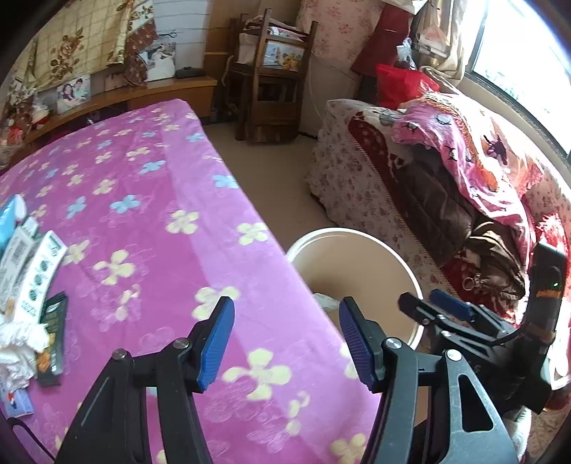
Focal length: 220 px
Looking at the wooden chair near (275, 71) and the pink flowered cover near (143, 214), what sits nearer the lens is the pink flowered cover.
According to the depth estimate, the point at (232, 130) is 137.8 cm from the camera.
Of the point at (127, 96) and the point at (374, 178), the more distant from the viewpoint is the point at (127, 96).
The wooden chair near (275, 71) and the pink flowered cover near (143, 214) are 128.5 cm apart.
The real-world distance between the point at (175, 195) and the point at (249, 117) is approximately 112.7 cm.
